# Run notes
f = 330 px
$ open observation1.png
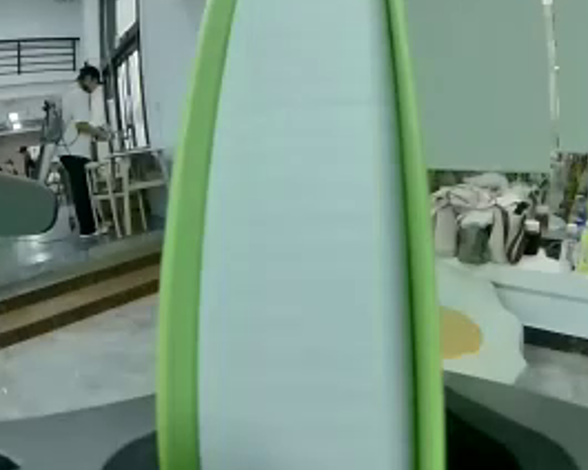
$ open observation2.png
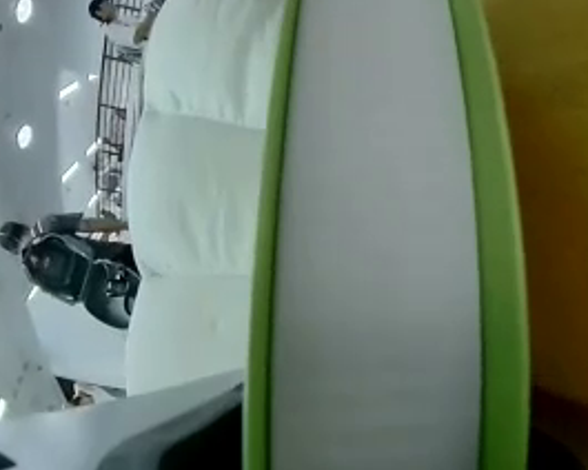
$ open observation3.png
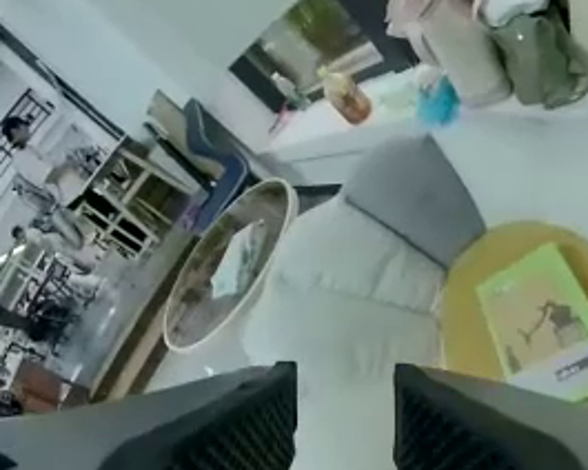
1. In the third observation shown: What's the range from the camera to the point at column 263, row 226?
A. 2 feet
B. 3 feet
B. 3 feet
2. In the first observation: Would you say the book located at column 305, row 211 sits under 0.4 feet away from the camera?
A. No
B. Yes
B. Yes
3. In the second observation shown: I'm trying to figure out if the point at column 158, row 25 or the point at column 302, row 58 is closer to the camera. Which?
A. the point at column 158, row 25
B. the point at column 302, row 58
B. the point at column 302, row 58
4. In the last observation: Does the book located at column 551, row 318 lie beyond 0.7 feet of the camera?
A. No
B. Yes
B. Yes
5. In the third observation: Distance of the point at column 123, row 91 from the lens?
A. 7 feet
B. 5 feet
A. 7 feet
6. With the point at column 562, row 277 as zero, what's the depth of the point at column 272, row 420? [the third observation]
-1 foot.
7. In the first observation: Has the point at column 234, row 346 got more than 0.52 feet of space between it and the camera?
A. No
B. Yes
A. No
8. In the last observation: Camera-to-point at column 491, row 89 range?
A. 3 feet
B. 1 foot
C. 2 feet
C. 2 feet
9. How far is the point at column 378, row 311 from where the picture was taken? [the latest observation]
2 feet.
